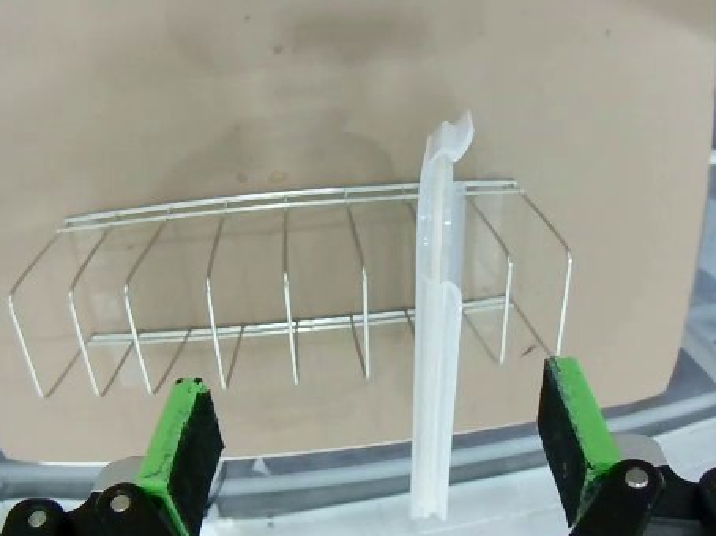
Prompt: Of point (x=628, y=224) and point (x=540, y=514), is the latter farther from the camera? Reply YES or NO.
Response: YES

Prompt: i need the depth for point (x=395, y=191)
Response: 36.2 centimetres

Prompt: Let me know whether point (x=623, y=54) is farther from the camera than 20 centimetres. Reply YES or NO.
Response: YES

